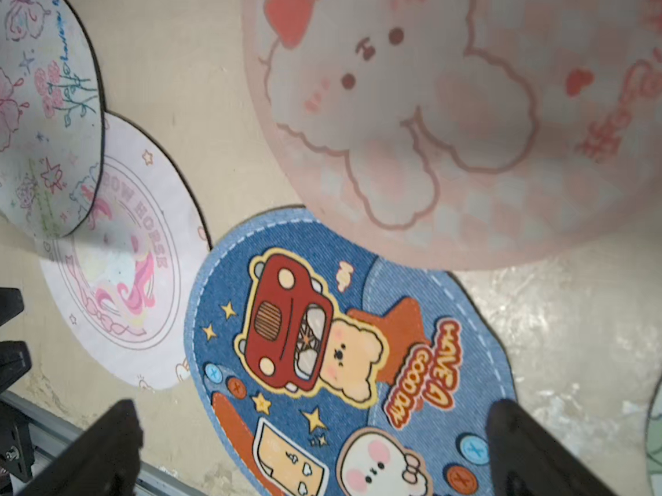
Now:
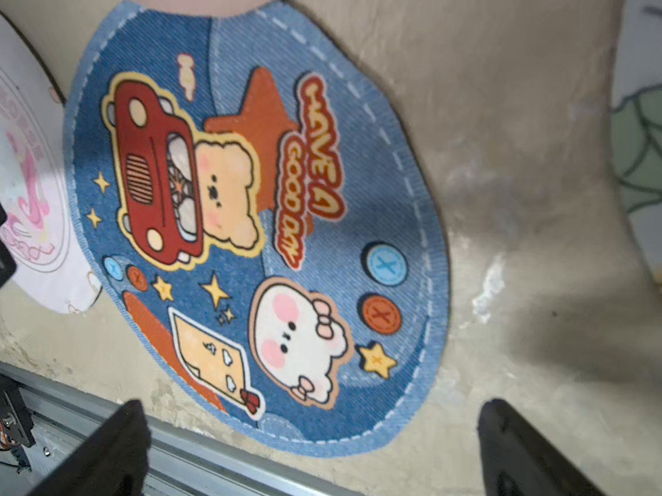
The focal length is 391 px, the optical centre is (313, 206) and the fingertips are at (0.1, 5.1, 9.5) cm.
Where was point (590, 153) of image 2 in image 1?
[634, 432]
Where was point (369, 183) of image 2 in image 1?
[476, 397]
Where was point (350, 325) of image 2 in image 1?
[433, 479]
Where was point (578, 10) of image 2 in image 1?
[642, 359]
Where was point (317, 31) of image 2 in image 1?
[464, 297]
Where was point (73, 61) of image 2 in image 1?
[233, 220]
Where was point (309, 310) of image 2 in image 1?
[400, 459]
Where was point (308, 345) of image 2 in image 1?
[392, 483]
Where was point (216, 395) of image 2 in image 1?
[284, 493]
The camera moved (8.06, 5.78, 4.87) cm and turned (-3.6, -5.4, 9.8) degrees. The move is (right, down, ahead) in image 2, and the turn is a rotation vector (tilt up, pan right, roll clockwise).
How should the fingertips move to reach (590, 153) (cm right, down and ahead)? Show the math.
Match in image 1: (634, 432)
Lens distortion: small, but non-square pixels can throw off triangulation
Estimated depth ≈ 8.5 cm
Right of the camera = (x - centre x) * depth / focal length = (590 - 313) * 8.5 / 391 = 6.0 cm
Down from the camera = (y - centre y) * depth / focal length = (153 - 206) * 8.5 / 391 = -1.2 cm
Offset = (right, down, depth) - fingertips = (6.0, -1.2, 8.5) - (0.1, 5.1, 9.5) = (5.9, -6.3, -1.0) cm
Would closing now pinch that exact spot? no
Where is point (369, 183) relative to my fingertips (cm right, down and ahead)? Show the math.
Match in image 1: (476, 397)
Lens distortion: small
Corrected for the turn = (476, 397) rotated by (3.6, 5.4, -9.8) degrees = (545, 342)
Parallax in x = 545 - 369 = 176 px
Pixels from centre = 545 - 313 = 232 px
Depth = (focal length * move right - pixels from centre * move ahead) / parallax = (391 * 8.06 - 232 * 4.87) / 176 = (3151.46 - 1129.84) / 176 = 2021.62 / 176 = 11.5 cm
Right of the camera = (x - centre x) * depth / focal length = (369 - 313) * 11.5 / 391 = 1.6 cm
Down from the camera = (y - centre y) * depth / focal length = (183 - 206) * 11.5 / 391 = -0.7 cm
Offset = (right, down, depth) - fingertips = (1.6, -0.7, 11.5) - (0.1, 5.1, 9.5) = (1.5, -5.8, 2.0) cm
Would closing now pinch that exact spot? no
